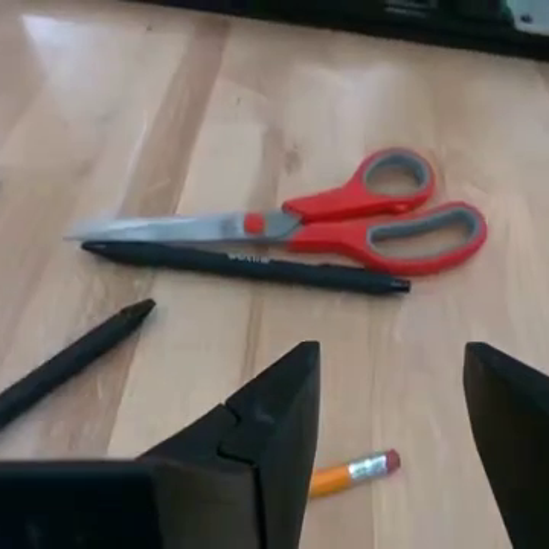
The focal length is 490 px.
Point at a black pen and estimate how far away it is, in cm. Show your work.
Pixel: (144, 253)
Opposite edges: (81, 247), (410, 286)
Size in the image = sqrt((410 - 81)^2 + (286 - 247)^2) = 331 px
Real size ≈ 14.6 cm
Depth = focal length * real size / size in the image = 490 * 14.6 / 331 = 21.6 cm
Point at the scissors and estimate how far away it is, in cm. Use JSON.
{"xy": [319, 223], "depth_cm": 23.9}
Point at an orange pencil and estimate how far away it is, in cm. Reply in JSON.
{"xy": [333, 479], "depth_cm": 17.5}
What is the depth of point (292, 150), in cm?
28.0
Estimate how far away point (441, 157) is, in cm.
29.5
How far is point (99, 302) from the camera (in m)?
0.205
